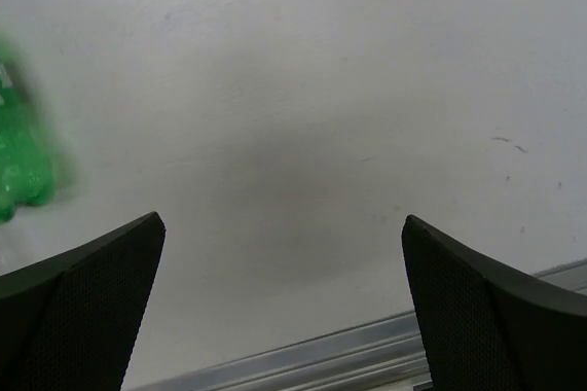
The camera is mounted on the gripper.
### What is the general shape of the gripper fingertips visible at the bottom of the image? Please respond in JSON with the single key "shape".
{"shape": "tapered"}

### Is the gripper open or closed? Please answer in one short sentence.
The gripper is open.

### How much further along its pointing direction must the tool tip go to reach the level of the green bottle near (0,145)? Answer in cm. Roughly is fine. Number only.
9

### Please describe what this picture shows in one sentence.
The picture shows two dark gripper fingers above a pale, slightly marked surface with a metallic edge, with a shiny green object partly visible at the left.

